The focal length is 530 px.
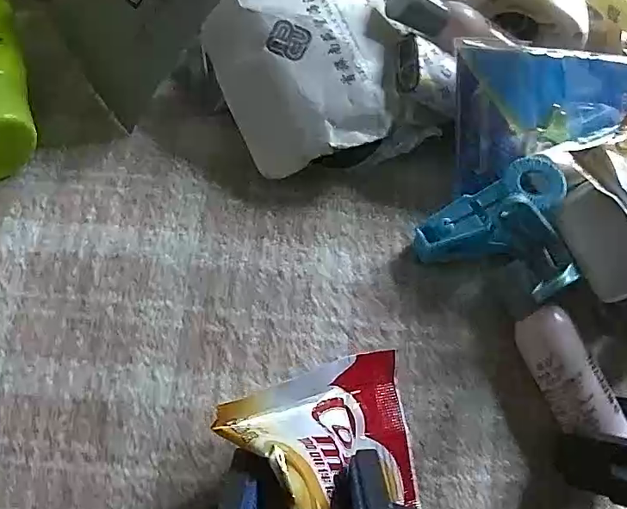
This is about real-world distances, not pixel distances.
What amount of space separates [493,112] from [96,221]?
0.433 feet

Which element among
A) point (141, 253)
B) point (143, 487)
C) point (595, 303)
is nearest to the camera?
point (143, 487)

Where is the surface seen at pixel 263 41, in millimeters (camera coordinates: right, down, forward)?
(-15, -66, 155)

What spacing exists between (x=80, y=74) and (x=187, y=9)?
5.5 centimetres

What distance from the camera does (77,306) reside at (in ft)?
0.446

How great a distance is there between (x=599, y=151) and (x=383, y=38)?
0.078m

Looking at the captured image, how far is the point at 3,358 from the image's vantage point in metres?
0.125

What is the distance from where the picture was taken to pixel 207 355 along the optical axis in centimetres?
13.9

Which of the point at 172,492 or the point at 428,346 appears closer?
the point at 172,492

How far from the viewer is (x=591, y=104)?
0.608 feet

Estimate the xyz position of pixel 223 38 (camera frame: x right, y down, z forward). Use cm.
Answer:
(-2.8, -7.0, 15.8)

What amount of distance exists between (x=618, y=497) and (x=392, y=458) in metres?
0.075

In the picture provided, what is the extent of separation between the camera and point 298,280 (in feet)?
0.509

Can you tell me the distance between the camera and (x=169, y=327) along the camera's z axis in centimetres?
14.0

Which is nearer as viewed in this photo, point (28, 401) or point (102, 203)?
point (28, 401)

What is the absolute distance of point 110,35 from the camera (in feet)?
0.522

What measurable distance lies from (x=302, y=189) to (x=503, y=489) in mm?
113

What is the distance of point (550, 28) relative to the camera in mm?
180

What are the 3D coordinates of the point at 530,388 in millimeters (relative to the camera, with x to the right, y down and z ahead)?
(71, 42, 159)

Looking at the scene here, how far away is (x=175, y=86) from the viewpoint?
0.175 meters

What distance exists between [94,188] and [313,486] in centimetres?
10.7

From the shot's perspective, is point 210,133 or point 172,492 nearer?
point 172,492

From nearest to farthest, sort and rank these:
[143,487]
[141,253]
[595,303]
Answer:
[143,487]
[141,253]
[595,303]
